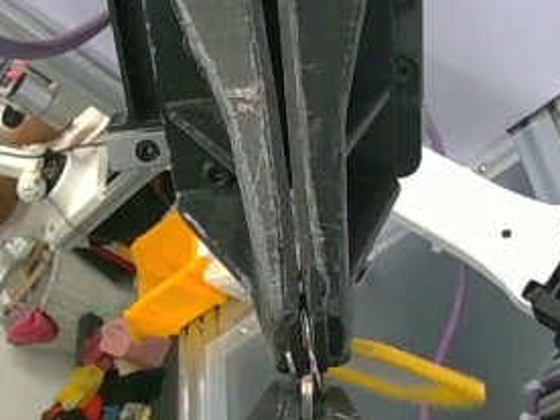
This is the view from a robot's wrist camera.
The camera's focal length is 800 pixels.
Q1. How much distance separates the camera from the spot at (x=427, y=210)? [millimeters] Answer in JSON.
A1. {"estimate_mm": 509}

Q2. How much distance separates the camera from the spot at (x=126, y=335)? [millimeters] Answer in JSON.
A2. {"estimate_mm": 2593}

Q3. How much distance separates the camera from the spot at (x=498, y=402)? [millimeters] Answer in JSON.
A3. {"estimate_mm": 636}

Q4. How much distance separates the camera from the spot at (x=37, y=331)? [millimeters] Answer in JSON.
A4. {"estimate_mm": 2659}

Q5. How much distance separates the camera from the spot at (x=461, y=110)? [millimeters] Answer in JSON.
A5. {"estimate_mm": 766}

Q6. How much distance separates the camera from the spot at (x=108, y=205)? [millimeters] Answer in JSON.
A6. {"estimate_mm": 1391}

